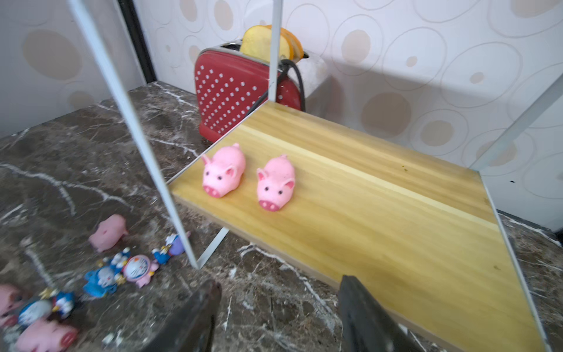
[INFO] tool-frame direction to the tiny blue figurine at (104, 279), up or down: Down.
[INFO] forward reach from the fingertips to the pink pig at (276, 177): 8.1 cm.
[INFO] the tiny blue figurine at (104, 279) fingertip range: 27.2 cm.
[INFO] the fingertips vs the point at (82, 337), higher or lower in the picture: Higher.
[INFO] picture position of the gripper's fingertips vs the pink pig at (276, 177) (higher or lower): Lower.
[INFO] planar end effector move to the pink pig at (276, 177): Left: 0.5 cm and up: 1.3 cm.
